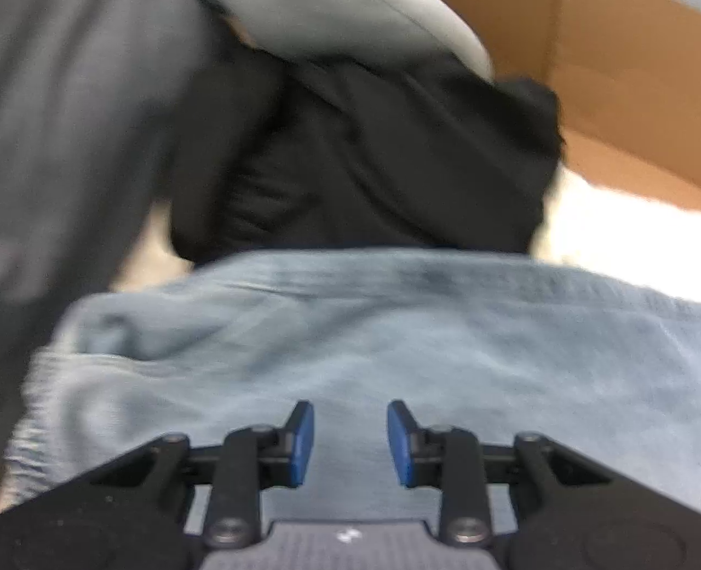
Measured from the camera, the spot at pixel (454, 80) is 0.212 m away.
In this image, the depth of the spot at pixel (399, 356) is roughly 0.196 m.
The picture puts the spot at pixel (607, 46) at a depth of 0.333 m.
The spot at pixel (138, 179) is at a depth of 0.221 m.
As for the spot at pixel (415, 74) and the spot at pixel (37, 182), the farther away is the spot at pixel (415, 74).
Along the camera's viewing axis, the spot at pixel (315, 376) is 0.193 m out.
